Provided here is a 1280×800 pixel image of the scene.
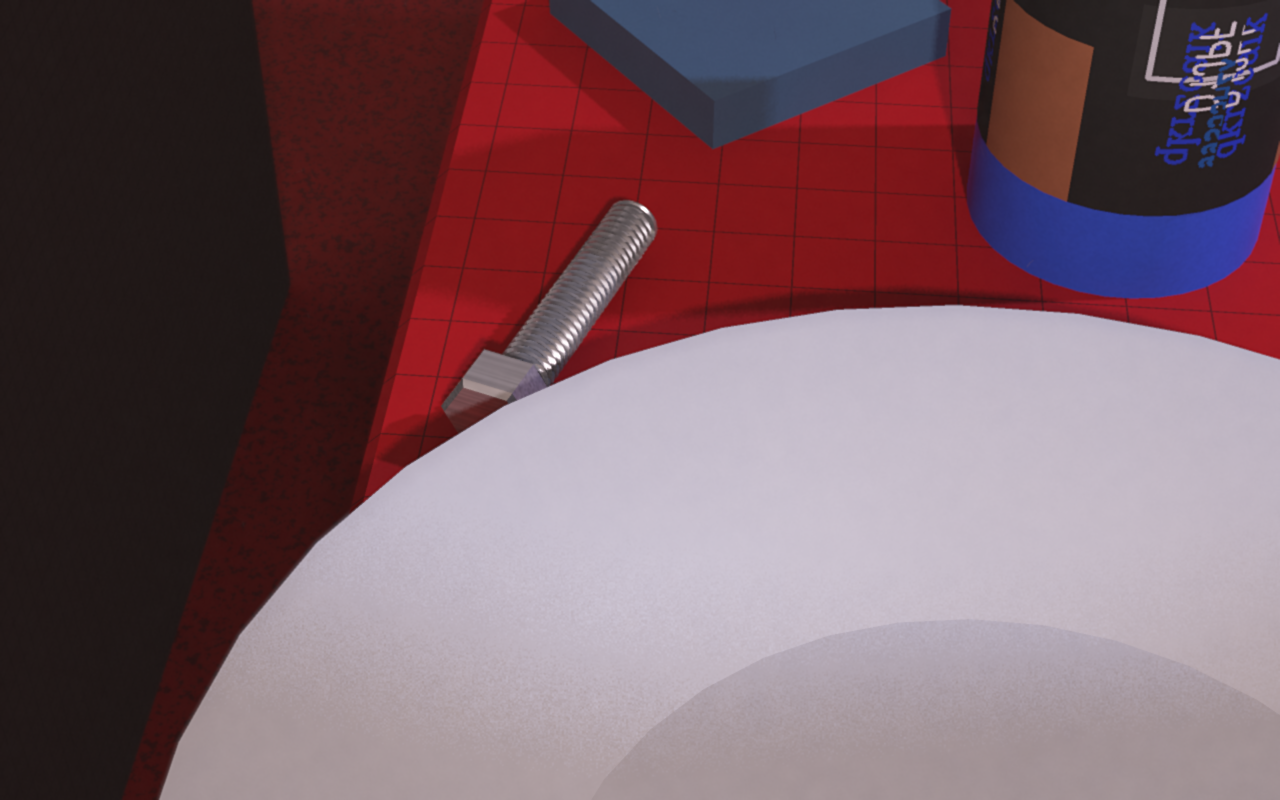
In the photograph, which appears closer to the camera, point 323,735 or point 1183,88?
point 323,735

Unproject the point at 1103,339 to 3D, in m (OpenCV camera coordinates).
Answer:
(0.059, -0.008, 0.271)

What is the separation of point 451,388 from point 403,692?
0.223 ft

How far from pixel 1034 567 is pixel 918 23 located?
4.73 inches

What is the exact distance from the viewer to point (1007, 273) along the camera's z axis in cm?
31.5

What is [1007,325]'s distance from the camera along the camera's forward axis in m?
0.273

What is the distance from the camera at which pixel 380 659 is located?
237 mm

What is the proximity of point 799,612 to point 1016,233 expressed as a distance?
0.083 m

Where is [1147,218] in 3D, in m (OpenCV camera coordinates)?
(0.072, -0.026, 0.301)

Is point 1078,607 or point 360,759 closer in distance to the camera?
point 360,759

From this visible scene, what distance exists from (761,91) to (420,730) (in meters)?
0.139

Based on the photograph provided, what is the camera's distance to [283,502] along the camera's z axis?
125.3cm

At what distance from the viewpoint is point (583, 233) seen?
0.321 m

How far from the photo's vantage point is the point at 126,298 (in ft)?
3.442

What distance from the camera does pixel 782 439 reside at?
266 mm

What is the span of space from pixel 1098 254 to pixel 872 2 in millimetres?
70

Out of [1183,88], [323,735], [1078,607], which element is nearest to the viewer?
[323,735]

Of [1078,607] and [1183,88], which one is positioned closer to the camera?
[1078,607]

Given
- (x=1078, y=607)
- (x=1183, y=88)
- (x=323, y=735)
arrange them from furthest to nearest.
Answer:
1. (x=1183, y=88)
2. (x=1078, y=607)
3. (x=323, y=735)

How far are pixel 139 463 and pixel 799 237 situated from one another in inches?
32.23

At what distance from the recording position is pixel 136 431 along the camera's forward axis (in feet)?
3.542

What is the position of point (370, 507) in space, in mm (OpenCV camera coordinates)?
(-31, 12, 248)

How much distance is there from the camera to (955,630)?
257 mm
